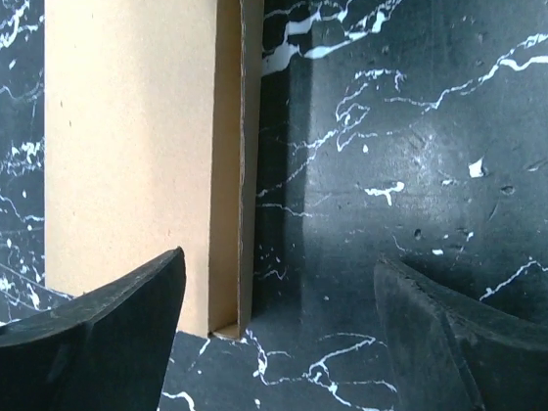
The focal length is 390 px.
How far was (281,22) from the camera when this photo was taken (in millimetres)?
180

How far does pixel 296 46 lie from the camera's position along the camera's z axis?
0.578 feet

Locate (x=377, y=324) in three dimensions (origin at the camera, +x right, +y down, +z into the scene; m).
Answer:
(0.044, 0.050, 0.160)

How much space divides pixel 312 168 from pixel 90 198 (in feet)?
0.395

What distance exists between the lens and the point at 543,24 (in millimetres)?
128

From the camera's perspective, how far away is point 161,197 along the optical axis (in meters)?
0.179

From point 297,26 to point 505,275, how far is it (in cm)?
13.5

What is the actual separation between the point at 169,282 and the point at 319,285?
7.2cm

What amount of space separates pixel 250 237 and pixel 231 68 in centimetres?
7.6

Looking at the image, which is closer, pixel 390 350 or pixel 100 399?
pixel 100 399

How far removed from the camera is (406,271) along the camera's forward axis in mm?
121

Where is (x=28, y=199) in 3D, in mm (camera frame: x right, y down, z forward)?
(-191, -5, 300)

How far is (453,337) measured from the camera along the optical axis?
78 millimetres

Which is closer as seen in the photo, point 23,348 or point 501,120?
point 23,348

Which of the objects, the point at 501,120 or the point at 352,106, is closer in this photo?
the point at 501,120

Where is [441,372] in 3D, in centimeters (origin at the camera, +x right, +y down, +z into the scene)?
(3.8, 3.7, 8.4)

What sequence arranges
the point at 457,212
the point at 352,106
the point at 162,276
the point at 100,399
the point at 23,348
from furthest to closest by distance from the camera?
the point at 352,106, the point at 457,212, the point at 162,276, the point at 100,399, the point at 23,348

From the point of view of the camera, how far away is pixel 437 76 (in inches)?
5.72

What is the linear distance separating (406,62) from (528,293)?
3.83 inches

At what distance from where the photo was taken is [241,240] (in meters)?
0.173

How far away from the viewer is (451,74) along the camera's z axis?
0.468ft

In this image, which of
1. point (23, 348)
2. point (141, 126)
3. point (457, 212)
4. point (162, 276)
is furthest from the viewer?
point (141, 126)

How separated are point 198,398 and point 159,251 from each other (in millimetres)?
94
